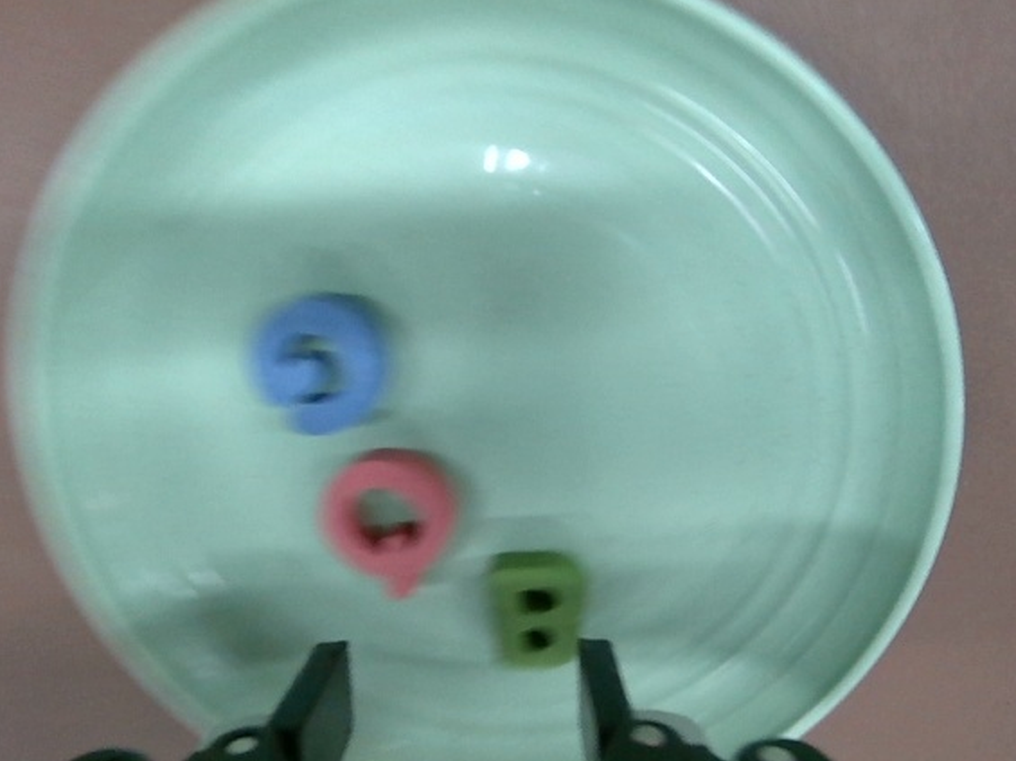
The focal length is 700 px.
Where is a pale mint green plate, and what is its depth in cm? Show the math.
Location: (644, 263)
Edges: (15, 409), (961, 409)
Size in pixels = 961 - 15 = 946 px
Actual size: about 22.2 cm
Distance = focal length * actual size / size in pixels = 700 * 22.2 / 946 = 16.4 cm
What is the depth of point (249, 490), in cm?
17.4
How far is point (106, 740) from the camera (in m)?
0.215
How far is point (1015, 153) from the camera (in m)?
0.141
